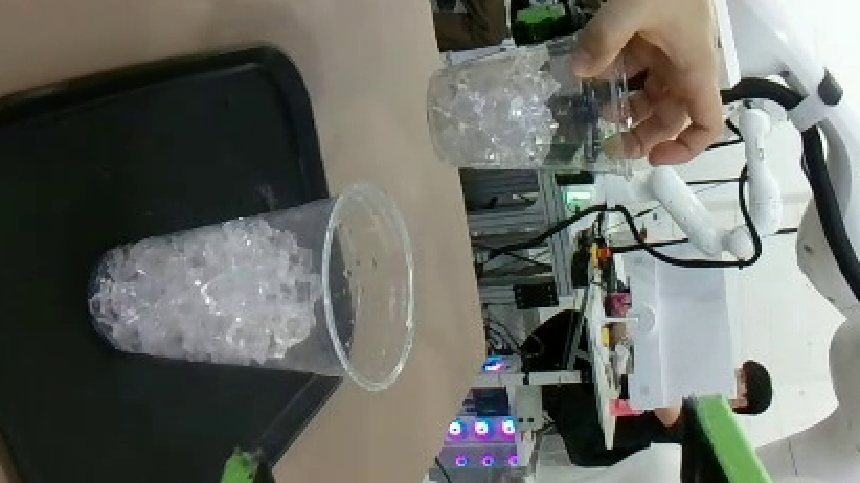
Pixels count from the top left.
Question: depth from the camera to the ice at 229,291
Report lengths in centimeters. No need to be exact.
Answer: 31

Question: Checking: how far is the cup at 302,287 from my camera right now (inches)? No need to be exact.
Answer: 12

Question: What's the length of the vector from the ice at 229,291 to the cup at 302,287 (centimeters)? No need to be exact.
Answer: 4

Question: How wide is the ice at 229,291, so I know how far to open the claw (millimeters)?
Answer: 61

